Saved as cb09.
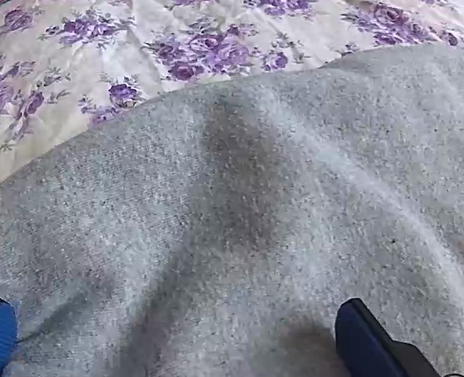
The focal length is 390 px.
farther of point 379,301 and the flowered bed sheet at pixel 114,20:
The flowered bed sheet at pixel 114,20.
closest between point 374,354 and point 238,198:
Point 374,354.
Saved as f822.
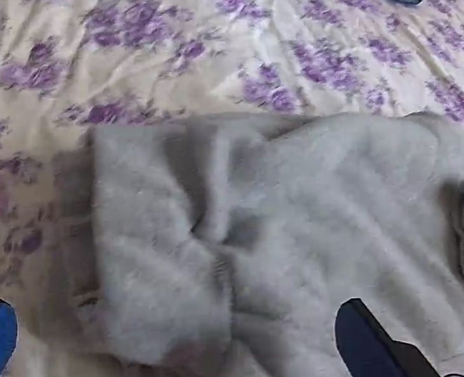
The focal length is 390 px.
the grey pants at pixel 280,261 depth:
158 millimeters.
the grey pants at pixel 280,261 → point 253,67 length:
155 millimeters.
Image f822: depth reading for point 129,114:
218 millimeters.
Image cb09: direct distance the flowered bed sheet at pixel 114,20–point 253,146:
199 millimeters.
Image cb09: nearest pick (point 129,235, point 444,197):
Point 129,235.
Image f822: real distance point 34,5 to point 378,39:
324 millimeters.
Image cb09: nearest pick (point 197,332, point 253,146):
Point 197,332.
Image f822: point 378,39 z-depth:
364 millimeters.
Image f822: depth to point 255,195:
158 millimeters.
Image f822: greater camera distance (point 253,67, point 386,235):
Point 253,67.
